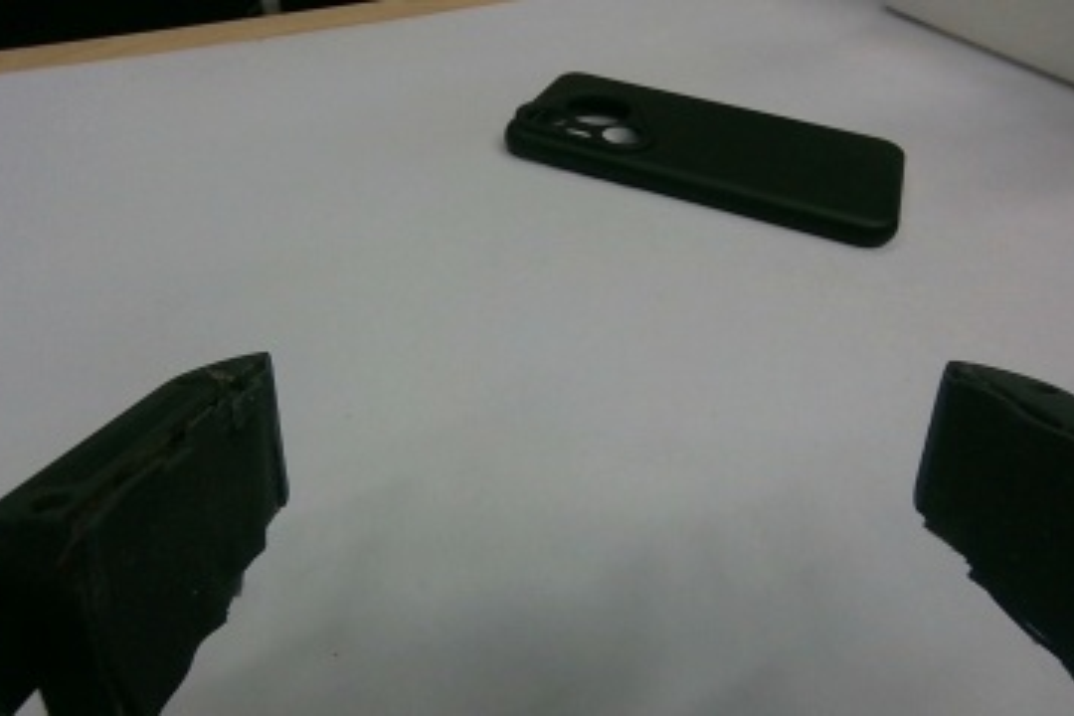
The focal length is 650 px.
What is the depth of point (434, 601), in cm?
14.7
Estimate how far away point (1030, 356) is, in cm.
20.9
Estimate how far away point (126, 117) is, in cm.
29.8
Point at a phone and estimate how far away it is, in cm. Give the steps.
Pixel: (801, 174)
Endpoints: (523, 106), (899, 200)
Size in the image = sqrt((899 - 523)^2 + (200 - 106)^2) = 388 px
Actual size ≈ 16.3 cm
Depth = focal length * actual size / size in the image = 650 * 16.3 / 388 = 27.3 cm
